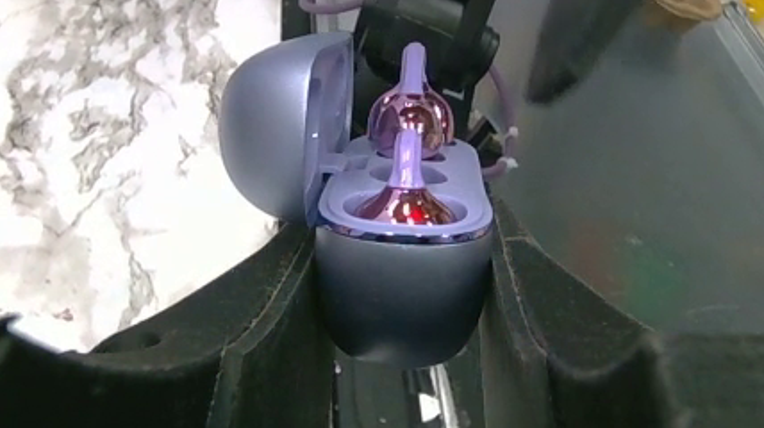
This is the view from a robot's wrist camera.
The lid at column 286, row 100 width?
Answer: 0.9 inches
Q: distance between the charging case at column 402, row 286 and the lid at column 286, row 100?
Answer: 1.4 inches
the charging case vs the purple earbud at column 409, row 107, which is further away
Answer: The purple earbud
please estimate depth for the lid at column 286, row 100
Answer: 4.5 inches
